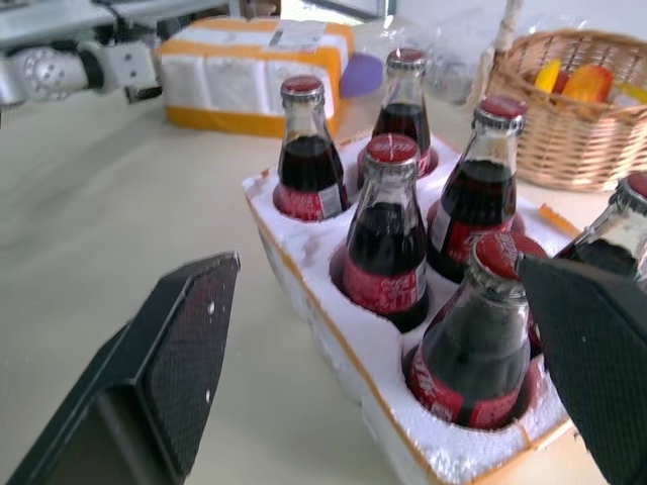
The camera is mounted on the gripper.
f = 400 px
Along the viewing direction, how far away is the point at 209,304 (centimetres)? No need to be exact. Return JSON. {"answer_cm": 8}
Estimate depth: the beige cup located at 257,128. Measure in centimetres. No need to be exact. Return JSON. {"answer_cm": null}
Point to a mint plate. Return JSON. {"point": null}
